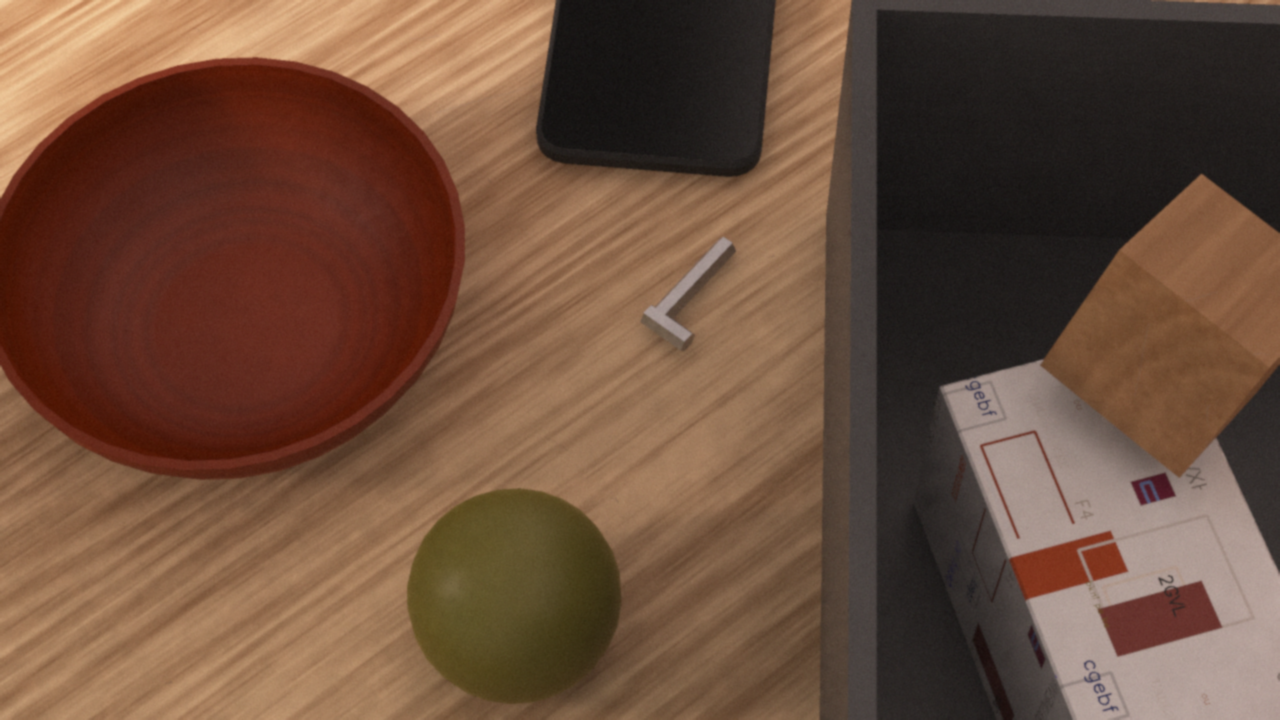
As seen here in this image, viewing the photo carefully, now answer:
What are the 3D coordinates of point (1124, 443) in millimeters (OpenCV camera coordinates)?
(135, 23, 609)

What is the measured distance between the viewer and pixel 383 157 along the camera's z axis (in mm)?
721

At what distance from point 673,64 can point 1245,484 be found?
24.0 cm

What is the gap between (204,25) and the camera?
2.572 ft

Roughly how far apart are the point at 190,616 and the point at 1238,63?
35.7 cm

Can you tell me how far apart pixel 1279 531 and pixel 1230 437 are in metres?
0.035

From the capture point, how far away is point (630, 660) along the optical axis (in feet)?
2.180

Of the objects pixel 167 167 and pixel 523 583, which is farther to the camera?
pixel 167 167

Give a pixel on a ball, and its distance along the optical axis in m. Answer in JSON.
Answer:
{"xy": [514, 595], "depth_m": 0.610}

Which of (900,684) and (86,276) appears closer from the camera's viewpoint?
(900,684)

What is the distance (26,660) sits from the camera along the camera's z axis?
2.186ft

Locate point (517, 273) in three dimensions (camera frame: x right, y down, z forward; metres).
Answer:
(-0.041, -0.029, 0.732)

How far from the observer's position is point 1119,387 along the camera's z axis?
0.588 m

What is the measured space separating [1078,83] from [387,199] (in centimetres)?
22.7

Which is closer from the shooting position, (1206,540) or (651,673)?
(1206,540)

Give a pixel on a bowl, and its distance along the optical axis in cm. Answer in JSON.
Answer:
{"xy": [227, 267], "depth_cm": 72.9}

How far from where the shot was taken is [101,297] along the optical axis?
2.356ft

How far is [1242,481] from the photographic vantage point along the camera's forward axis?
2.259 feet

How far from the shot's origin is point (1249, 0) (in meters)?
0.785
